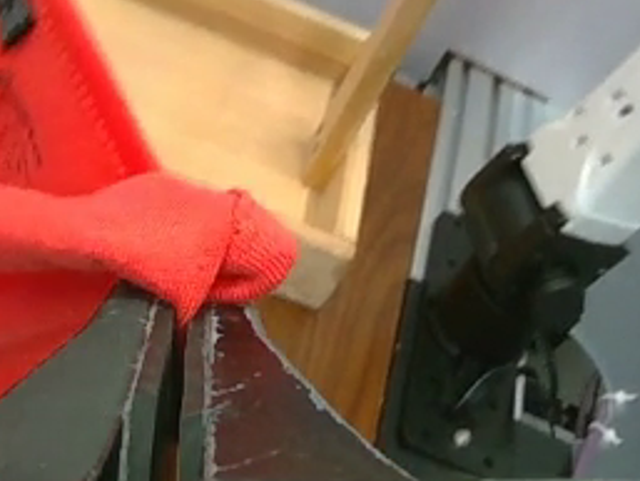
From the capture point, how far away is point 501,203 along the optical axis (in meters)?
0.56

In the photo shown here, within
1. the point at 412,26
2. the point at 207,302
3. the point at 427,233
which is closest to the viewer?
the point at 207,302

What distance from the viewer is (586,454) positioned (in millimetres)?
632

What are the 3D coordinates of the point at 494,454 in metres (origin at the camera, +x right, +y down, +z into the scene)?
(0.102, 0.124, 0.603)

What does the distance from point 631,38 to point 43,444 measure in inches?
32.09

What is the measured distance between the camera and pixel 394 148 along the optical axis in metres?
0.77

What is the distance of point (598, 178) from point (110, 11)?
1.304ft

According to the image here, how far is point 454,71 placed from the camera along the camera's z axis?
85.6cm

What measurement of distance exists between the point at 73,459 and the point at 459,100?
2.563 ft

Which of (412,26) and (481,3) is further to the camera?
(481,3)

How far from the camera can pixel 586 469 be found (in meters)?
0.63

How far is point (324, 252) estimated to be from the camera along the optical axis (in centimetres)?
59.8

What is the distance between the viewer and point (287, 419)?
0.09 metres

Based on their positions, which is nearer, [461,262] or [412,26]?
[412,26]

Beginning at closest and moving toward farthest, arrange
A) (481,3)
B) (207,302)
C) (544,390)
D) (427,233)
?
(207,302), (544,390), (427,233), (481,3)

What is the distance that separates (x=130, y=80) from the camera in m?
0.69

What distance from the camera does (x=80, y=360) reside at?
0.10 metres

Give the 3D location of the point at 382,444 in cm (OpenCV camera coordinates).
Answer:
(3.5, 11.6, 58.7)

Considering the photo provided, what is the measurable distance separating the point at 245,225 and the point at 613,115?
1.357 feet

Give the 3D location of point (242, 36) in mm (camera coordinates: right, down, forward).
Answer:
(-61, -161, 752)

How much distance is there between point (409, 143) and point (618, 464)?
0.28 m

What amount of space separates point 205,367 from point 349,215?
1.732 feet

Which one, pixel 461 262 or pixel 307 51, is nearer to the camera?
pixel 461 262
